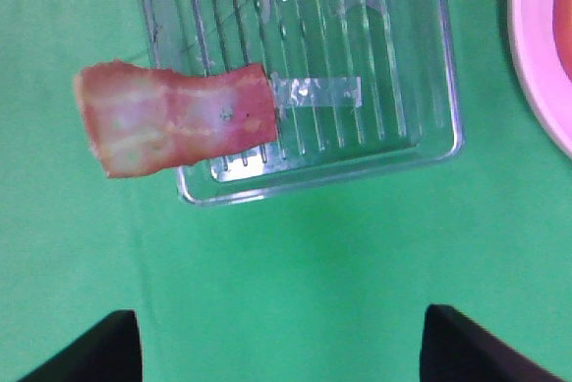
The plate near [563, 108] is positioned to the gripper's right.
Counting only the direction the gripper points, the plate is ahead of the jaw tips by 143 mm.
